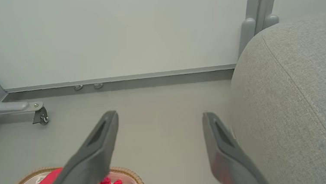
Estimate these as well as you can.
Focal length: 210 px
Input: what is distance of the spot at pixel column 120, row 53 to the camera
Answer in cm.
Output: Its depth is about 73.2 centimeters.
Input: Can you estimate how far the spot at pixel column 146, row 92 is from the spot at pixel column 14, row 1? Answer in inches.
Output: Straight line: 20.3 inches.
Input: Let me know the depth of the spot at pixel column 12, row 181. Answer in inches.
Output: 23.8 inches or so.
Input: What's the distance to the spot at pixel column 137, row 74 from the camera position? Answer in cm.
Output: Depth: 79.1 centimeters.
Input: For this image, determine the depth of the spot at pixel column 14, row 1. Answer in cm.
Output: Maybe 61.7 centimeters.
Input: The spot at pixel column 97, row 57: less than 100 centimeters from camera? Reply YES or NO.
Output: YES
